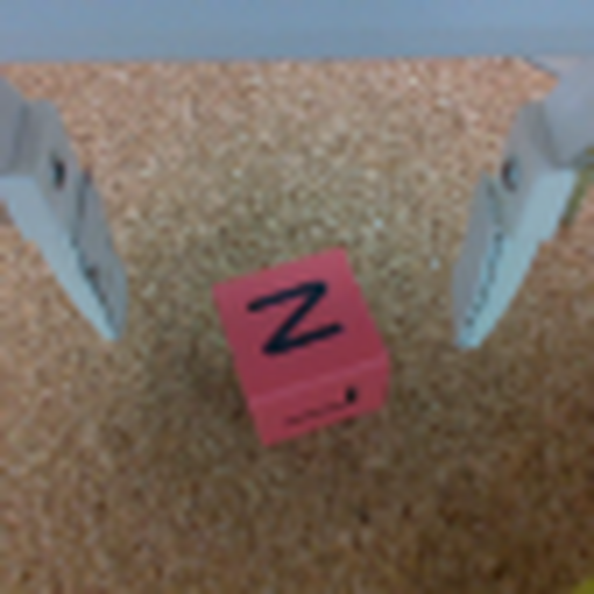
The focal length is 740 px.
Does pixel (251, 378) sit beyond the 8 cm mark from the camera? Yes
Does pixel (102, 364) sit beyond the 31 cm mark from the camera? No
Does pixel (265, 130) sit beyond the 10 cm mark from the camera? Yes
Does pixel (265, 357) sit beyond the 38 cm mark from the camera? No
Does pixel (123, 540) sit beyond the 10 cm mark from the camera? Yes
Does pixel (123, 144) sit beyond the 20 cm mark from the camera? Yes
